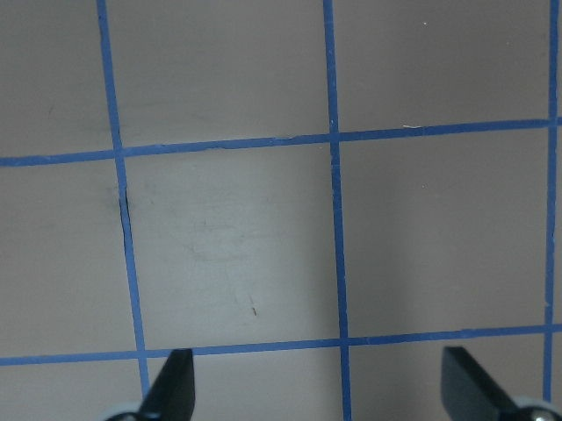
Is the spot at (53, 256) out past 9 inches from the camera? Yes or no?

yes

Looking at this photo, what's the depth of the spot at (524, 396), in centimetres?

48.7 centimetres

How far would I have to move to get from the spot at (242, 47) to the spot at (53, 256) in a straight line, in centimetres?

32.1 centimetres

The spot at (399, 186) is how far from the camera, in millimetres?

456 millimetres

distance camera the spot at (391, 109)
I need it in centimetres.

44.5 centimetres

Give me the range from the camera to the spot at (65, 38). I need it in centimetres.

43.8 centimetres

